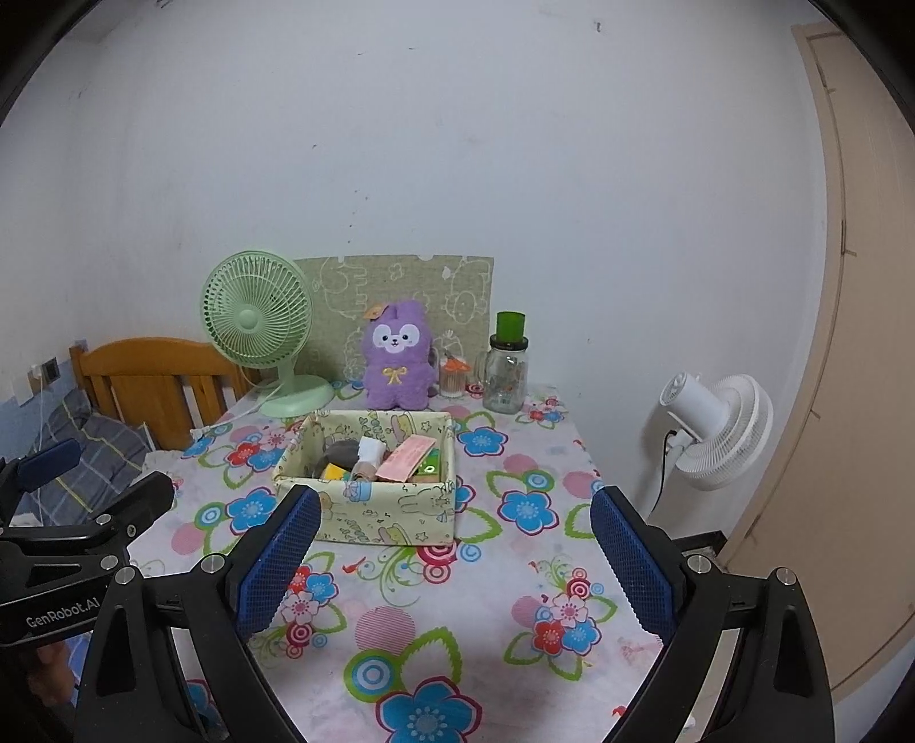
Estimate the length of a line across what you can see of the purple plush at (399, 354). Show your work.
Physical size ≈ 12.8 cm
Opposite edges: (364, 356), (429, 354)
Size in pixels = √((429 − 364)² + (356 − 354)²) = 65 px
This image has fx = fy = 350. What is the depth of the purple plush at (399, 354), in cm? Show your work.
Distance from the camera = focal length × physical size / size in pixels = 350 × 12.8 / 65 = 68.9 cm
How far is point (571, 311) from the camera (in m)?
0.73
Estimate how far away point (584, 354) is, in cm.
76.8
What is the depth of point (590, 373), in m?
0.79
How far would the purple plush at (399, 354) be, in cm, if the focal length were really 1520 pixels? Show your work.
Distance from the camera = focal length × physical size / size in pixels = 1520 × 12.8 / 65 = 299.3 cm
